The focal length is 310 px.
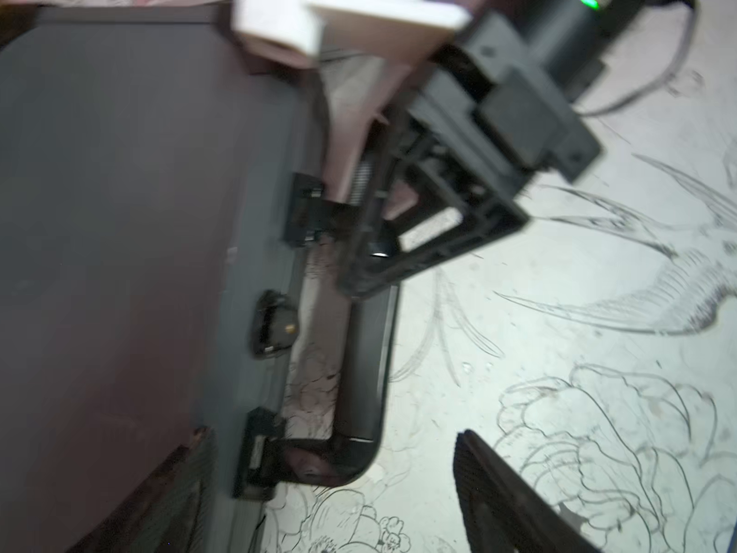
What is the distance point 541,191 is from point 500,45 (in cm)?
15.3

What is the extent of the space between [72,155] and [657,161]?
364mm

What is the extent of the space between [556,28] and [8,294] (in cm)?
26.5

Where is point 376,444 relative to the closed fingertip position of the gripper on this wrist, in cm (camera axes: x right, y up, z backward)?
(1.3, -3.1, -6.4)

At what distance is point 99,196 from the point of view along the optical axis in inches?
5.61

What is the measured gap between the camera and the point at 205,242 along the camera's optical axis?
135mm

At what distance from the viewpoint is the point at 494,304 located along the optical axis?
0.732ft

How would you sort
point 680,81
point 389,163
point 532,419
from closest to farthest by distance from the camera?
point 389,163
point 532,419
point 680,81

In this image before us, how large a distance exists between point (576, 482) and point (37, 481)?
0.930 feet

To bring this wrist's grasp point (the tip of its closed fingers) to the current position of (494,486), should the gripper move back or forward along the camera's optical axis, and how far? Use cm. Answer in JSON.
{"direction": "back", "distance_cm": 1.7}

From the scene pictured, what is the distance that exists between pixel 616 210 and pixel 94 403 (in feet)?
1.05

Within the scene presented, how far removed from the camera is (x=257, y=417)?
0.15m

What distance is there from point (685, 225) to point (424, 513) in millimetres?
245

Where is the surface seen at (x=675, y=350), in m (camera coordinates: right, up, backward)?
(0.189, -0.043, -0.215)

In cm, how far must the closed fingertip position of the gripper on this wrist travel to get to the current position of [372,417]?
6.7

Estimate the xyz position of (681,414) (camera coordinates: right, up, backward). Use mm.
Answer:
(187, -78, -210)

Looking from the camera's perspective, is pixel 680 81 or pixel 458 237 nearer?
pixel 458 237

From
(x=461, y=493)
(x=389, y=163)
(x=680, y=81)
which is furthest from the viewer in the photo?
(x=680, y=81)

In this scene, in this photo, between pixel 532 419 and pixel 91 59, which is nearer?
pixel 91 59

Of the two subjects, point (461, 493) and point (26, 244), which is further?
point (26, 244)

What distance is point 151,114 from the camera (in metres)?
0.15

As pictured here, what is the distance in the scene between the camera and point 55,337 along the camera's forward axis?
13.2 cm

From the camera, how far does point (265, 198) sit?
14.3cm

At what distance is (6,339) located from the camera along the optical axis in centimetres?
13.3

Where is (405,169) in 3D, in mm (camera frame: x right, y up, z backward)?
(14, 40, -125)

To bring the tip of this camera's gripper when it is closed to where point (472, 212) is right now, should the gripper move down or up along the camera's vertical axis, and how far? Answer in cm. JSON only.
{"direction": "up", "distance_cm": 7.3}

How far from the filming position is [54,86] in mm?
156
